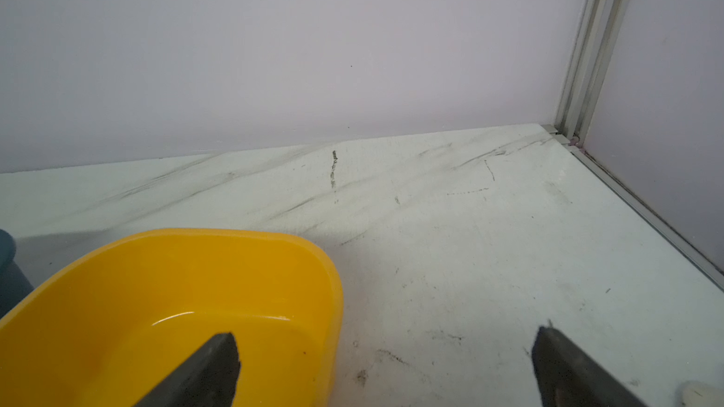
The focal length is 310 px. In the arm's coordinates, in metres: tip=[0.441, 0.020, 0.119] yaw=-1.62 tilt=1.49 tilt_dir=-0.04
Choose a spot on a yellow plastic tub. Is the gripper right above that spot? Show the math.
Yellow plastic tub: pixel (121, 316)
Where the gripper would land: below the image
Gap right in the image ≈ -0.162 m
Gap up in the image ≈ 0.066 m
Image right, in the arm's axes = (cos(yaw), sin(yaw)) = (cos(-1.62), sin(-1.62)) = (-0.049, -0.999)
Image up, in the arm's axes = (-sin(yaw), cos(yaw)) = (0.999, -0.049)
Move = gap right × image right + gap up × image up = -0.162 × (-0.049, -0.999) + 0.066 × (0.999, -0.049) = (0.074, 0.159) m
Goal = tip + move = (0.441, 0.020) + (0.074, 0.159) = (0.515, 0.179) m
Length of the move = √(0.074² + 0.159²) = 0.175 m
Lined up (within 0.02 m)? 0.175 ≥ 0.02, so no
